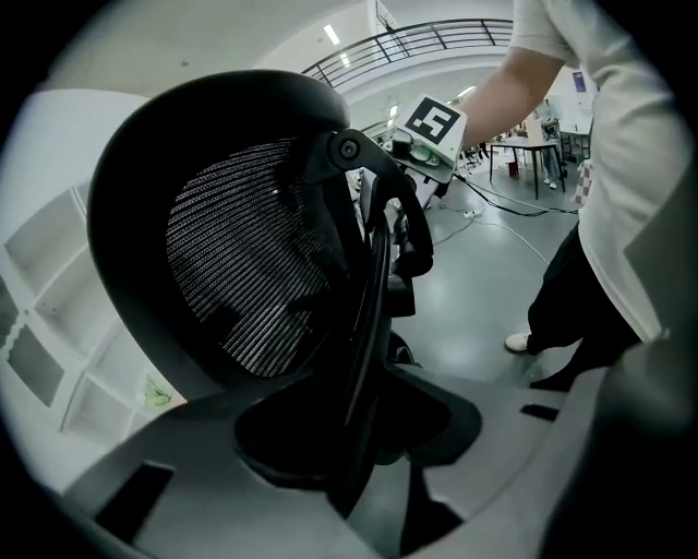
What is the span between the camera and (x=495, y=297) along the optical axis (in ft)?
3.245

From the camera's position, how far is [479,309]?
39.49 inches
